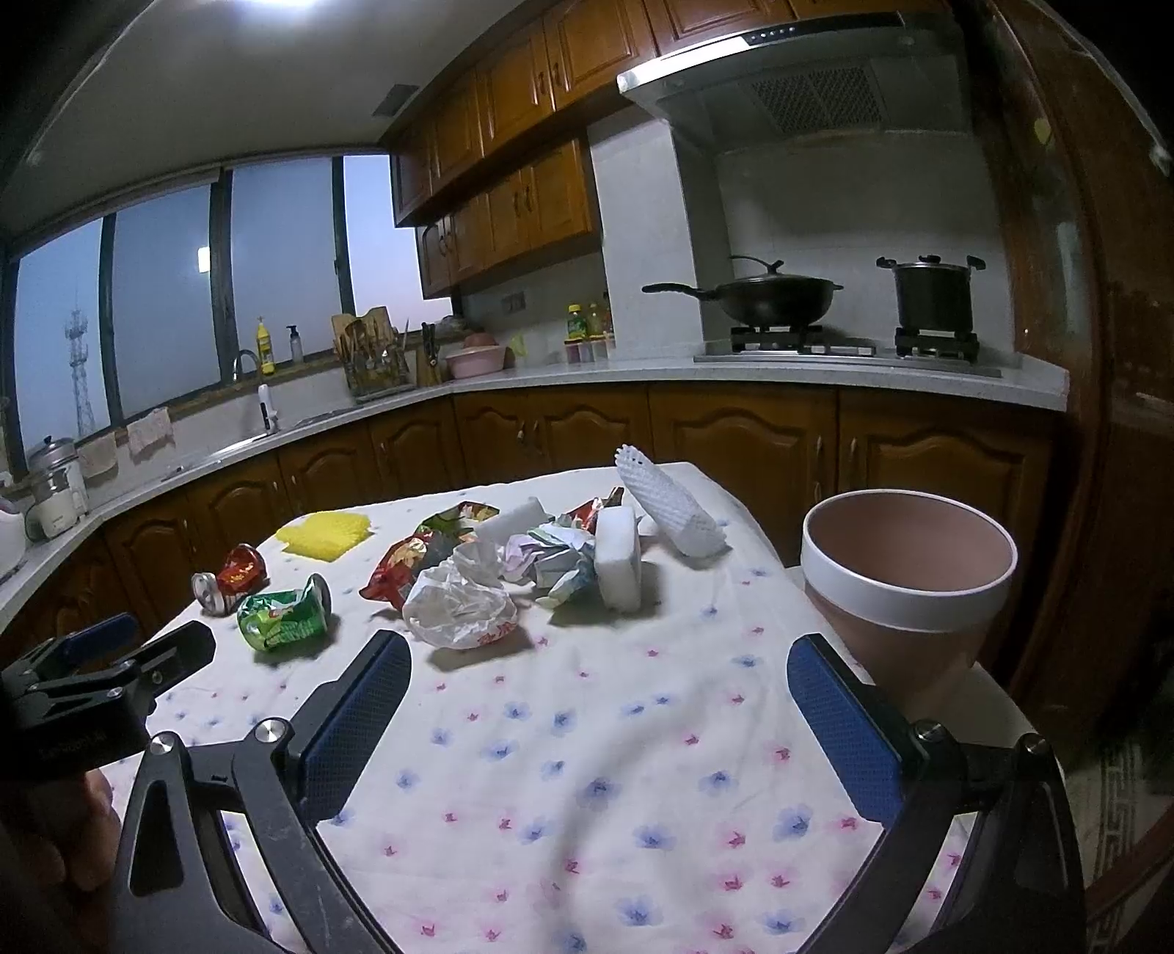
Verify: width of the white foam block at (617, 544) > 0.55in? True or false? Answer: true
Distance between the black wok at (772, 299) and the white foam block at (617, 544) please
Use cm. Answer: 93.1
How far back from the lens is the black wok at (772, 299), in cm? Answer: 96.2
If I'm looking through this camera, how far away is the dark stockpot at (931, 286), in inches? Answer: 27.6
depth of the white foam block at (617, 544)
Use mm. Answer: 316
